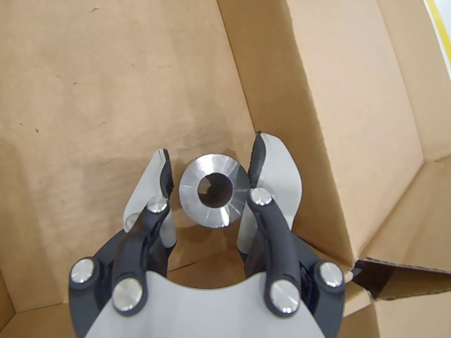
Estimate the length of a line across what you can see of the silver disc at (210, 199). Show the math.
Actual size ≈ 3.6 cm
Opposite edges: (202, 225), (225, 155)
Size in pixels = √((225 − 202)² + (225 − 155)²) = 74 px
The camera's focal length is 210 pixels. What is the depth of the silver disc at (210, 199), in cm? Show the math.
Distance = focal length × actual size ÷ size in pixels = 210 × 3.6 ÷ 74 = 10.2 cm
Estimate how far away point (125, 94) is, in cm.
15.3
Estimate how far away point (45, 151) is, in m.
0.142
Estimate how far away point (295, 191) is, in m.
0.096
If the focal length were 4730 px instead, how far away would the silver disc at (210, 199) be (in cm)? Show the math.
Distance = focal length × actual size ÷ size in pixels = 4730 × 3.6 ÷ 74 = 230.1 cm
